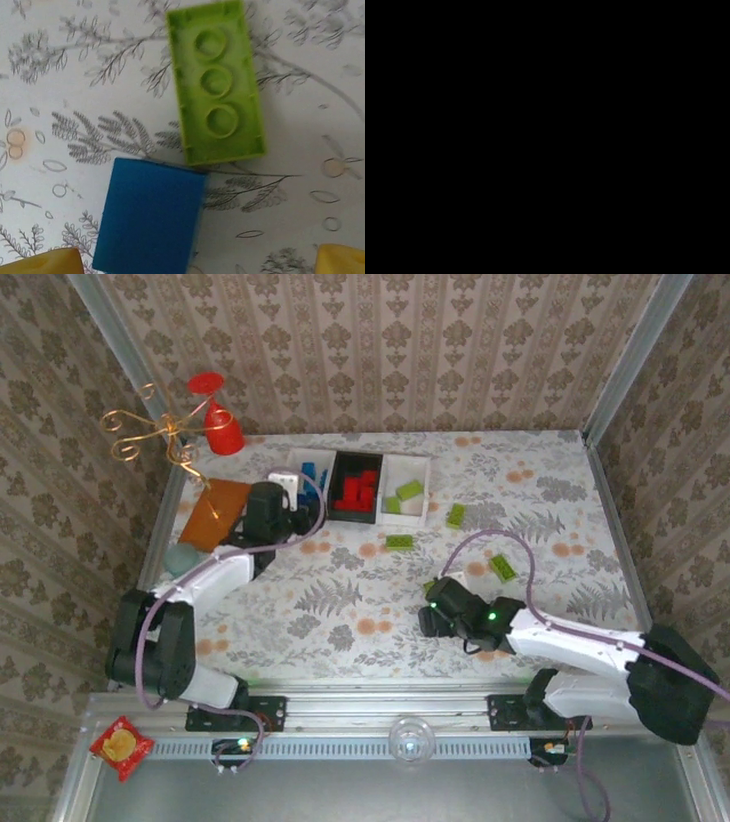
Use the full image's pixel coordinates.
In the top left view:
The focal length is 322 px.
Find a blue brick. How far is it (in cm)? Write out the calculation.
Position in the image: (148, 224)
Opposite edges: (102, 216), (195, 237)
Apparent size = sqrt((195 - 102)**2 + (237 - 216)**2) = 95 px
Actual size ~ 3.2 cm
Depth = focal length * actual size / apparent size = 322 * 3.2 / 95 = 10.8 cm
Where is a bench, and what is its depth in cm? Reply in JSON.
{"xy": [357, 43], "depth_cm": 13.4}
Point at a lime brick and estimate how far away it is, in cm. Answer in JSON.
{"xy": [215, 80], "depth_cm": 12.8}
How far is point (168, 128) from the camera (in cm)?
13.9
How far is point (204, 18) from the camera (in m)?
0.130
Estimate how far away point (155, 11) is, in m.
0.144
